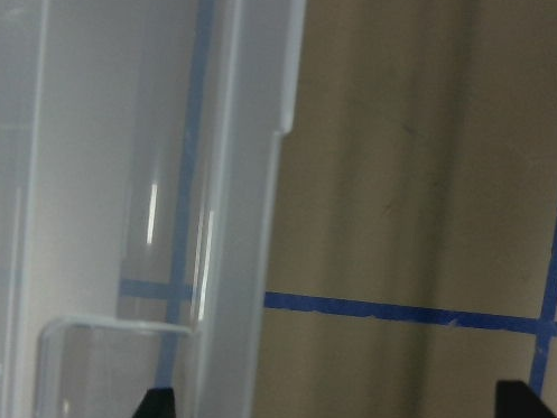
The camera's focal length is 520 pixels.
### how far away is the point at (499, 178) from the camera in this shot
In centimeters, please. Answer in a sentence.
Judging by eye, the point at (499, 178) is 31.7 centimetres from the camera.

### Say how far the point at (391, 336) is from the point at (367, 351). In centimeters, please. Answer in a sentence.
The vector from the point at (391, 336) to the point at (367, 351) has a length of 1.8 centimetres.

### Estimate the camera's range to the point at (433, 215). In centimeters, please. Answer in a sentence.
The estimated depth of the point at (433, 215) from the camera is 31.8 centimetres.

